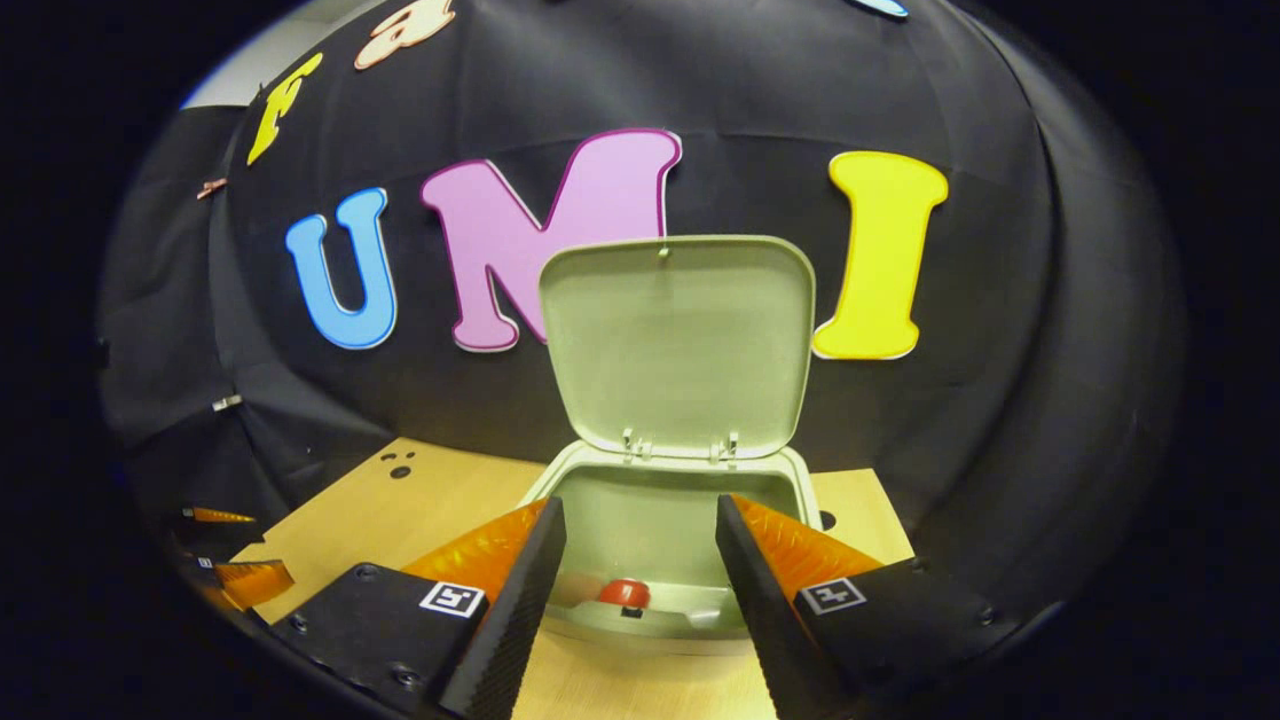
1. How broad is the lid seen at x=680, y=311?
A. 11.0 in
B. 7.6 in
B
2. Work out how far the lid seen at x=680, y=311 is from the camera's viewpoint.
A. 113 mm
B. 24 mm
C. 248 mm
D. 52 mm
C
